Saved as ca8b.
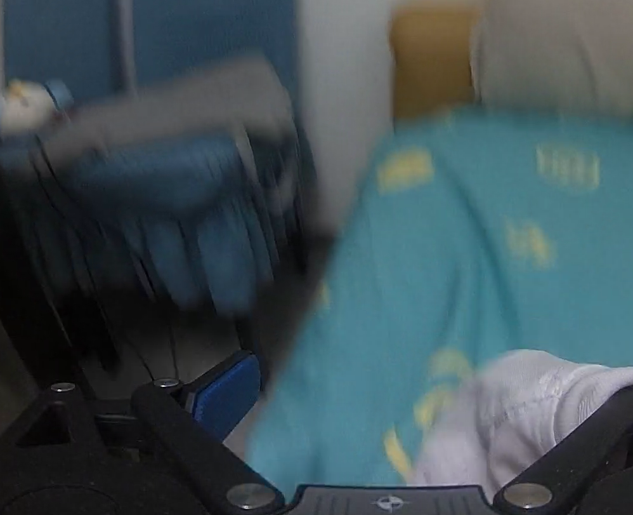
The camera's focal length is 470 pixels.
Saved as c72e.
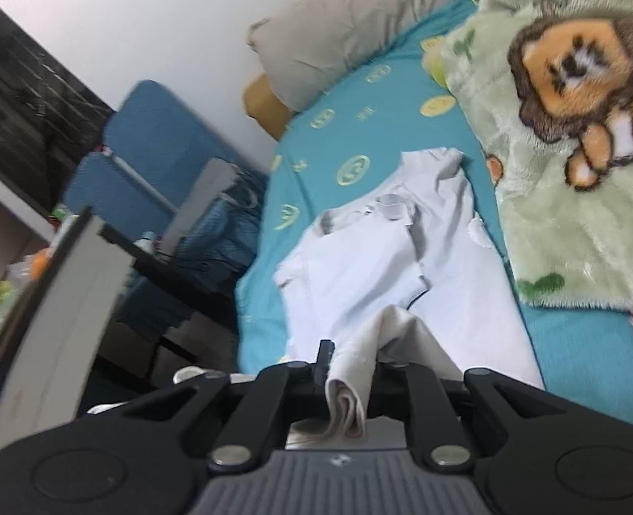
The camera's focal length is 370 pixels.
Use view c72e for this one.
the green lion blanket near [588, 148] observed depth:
24.1 centimeters
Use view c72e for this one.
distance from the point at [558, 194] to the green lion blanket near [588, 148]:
5.0 centimeters
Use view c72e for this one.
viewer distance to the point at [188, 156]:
140.8 centimeters
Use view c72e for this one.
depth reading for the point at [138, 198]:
150.8 centimeters
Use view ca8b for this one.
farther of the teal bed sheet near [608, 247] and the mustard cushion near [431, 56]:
the mustard cushion
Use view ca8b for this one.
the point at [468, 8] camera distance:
61.4 centimeters
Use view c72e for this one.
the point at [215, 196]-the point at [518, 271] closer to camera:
the point at [518, 271]
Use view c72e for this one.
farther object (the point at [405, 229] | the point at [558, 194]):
the point at [405, 229]
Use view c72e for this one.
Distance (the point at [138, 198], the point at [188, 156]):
32.1 centimeters
